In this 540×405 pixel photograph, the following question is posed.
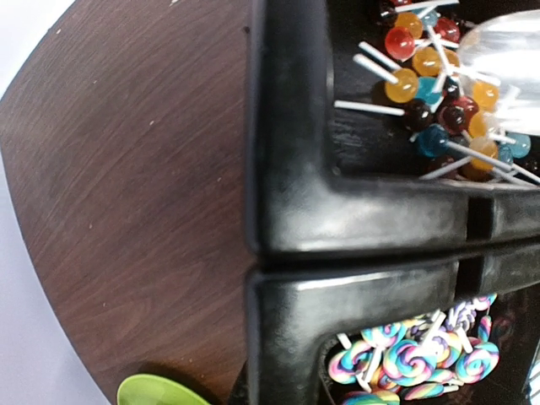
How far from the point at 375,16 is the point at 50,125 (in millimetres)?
376

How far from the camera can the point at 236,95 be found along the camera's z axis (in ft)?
0.737

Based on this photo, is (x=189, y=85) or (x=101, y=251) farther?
(x=101, y=251)

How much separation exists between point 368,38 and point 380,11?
15mm

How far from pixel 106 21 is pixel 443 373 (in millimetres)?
454

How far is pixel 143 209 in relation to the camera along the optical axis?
24.6 centimetres

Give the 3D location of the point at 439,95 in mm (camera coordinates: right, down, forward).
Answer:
(75, -53, 109)

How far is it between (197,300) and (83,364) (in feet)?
0.756

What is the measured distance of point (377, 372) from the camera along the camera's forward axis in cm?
11.6

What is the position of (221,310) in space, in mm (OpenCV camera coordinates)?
(-49, 87, 236)

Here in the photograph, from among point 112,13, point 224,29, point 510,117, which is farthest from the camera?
point 112,13

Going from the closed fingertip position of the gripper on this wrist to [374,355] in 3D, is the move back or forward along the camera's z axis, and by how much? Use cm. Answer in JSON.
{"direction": "forward", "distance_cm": 2.1}

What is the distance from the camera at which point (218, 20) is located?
0.739ft

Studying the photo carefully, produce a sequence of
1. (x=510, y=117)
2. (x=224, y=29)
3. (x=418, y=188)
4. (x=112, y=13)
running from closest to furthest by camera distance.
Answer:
(x=418, y=188), (x=510, y=117), (x=224, y=29), (x=112, y=13)

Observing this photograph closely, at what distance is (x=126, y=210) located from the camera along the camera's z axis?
0.820 feet

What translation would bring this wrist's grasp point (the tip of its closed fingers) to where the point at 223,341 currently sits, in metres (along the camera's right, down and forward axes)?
(-0.050, 0.065, 0.144)

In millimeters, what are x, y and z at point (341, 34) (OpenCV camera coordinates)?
(30, -82, 112)

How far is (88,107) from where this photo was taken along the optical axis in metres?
0.257

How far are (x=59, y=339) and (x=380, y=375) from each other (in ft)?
1.297

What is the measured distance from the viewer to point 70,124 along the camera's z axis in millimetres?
264

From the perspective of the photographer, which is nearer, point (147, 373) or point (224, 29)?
point (224, 29)

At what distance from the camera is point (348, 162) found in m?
0.113

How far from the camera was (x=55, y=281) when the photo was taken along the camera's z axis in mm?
280

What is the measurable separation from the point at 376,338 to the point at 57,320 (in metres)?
0.393

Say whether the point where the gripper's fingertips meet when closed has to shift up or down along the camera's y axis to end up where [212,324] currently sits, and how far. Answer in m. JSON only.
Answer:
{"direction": "down", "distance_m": 0.049}

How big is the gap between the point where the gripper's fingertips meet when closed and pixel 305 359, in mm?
55

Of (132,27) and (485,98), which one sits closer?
(485,98)
